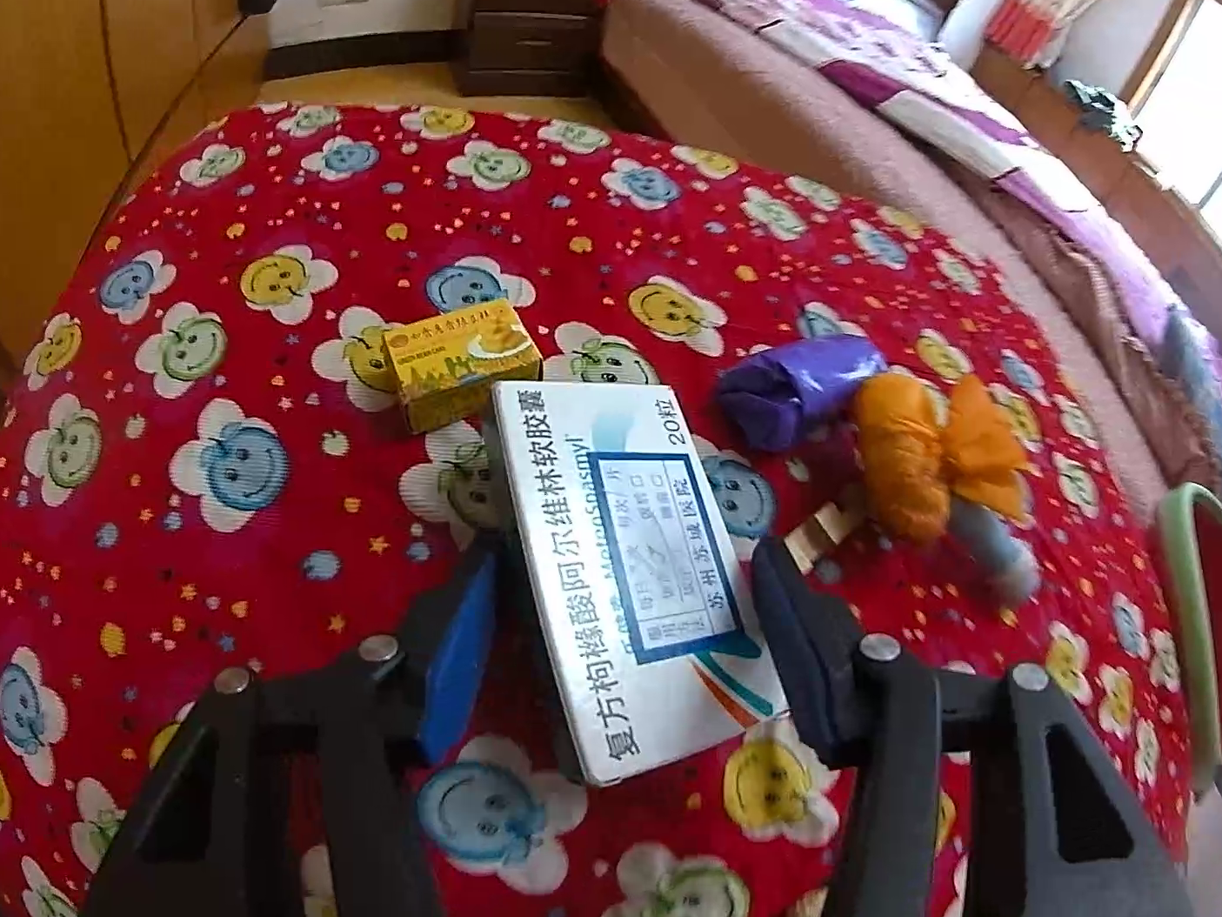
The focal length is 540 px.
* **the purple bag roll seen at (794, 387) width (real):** 2.8cm
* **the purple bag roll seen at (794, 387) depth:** 15.6cm
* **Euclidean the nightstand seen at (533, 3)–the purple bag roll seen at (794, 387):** 158.4cm
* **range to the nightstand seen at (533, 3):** 118.9cm
